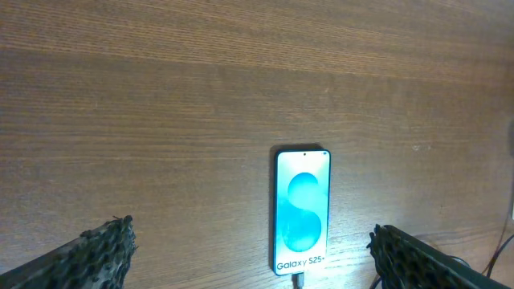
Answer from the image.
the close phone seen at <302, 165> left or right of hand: right
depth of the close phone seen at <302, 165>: 0.320 metres
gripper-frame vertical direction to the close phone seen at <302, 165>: down
